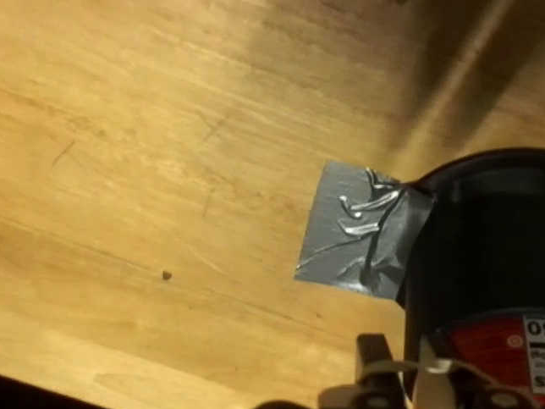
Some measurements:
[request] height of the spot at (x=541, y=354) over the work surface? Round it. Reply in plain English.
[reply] It's 8 cm up.
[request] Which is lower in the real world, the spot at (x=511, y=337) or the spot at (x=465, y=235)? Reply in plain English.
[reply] It's the spot at (x=465, y=235).
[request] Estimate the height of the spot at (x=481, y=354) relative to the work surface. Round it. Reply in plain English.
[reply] It's 8 cm up.
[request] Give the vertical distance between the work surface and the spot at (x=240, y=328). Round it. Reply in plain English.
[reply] Its height is 0 cm.
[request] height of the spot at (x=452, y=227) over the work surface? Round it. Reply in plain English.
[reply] Its height is 2 cm.
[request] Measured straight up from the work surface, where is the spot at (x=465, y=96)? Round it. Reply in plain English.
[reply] It's 0 cm up.
